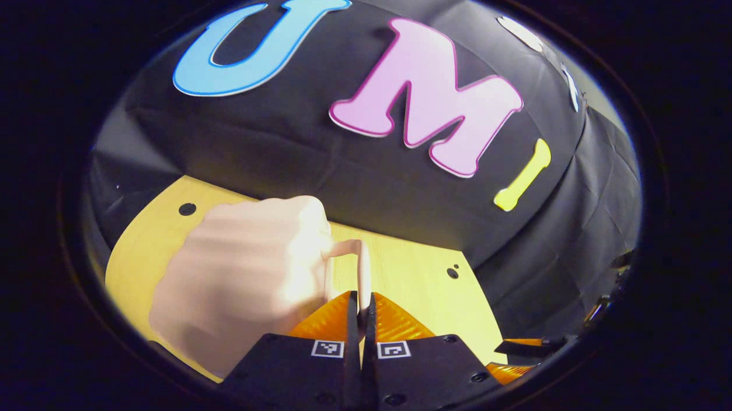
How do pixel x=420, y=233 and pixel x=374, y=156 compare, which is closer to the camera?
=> pixel x=374, y=156
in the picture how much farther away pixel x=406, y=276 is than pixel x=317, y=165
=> 13.5 cm
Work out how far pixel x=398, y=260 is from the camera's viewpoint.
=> 54.1 cm
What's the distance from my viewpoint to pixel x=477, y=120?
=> 29.0 cm
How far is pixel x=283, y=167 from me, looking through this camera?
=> 37.3 cm
